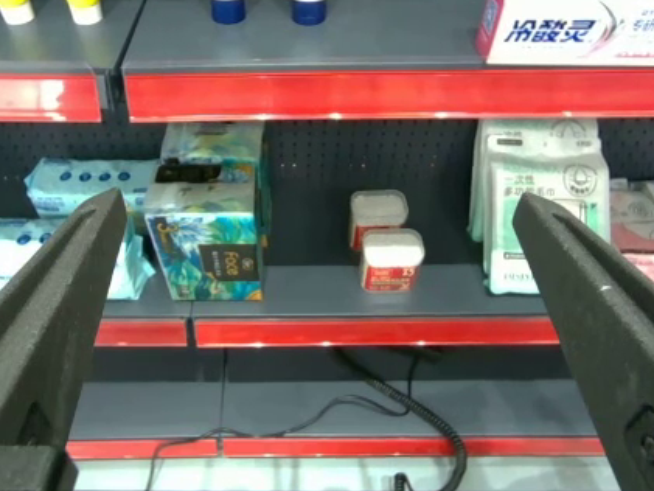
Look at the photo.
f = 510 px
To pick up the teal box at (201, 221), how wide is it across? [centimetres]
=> roughly 12.8 cm
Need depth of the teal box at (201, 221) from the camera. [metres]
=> roughly 0.601 m
